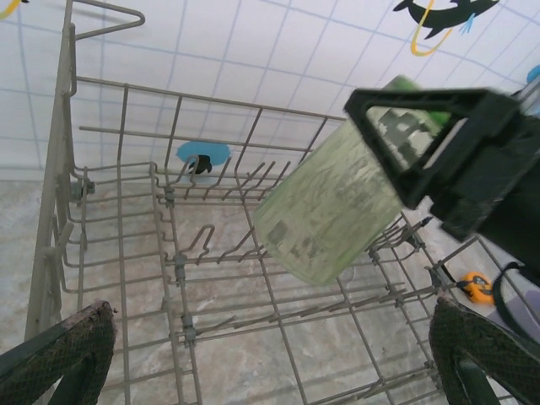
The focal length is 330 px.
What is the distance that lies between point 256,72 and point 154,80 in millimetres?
139

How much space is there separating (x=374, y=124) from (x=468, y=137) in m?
0.058

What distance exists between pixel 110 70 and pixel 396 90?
355mm

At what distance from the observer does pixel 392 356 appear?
0.460 m

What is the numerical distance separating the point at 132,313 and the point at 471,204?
35.2cm

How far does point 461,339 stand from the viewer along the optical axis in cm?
8.1

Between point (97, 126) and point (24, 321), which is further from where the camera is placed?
point (97, 126)

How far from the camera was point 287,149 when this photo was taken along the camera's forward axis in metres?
0.582

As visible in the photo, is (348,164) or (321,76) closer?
(348,164)

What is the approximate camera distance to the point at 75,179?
1.357 feet

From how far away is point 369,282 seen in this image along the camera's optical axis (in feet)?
1.747

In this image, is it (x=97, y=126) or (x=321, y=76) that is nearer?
(x=97, y=126)

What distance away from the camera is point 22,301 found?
0.340 metres

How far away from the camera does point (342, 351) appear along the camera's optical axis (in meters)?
0.436

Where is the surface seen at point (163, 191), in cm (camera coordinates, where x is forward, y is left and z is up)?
(48.7, 15.6, 1.8)

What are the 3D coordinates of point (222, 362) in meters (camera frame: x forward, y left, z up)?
(0.372, 0.053, -0.179)

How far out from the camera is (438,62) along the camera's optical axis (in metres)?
0.555
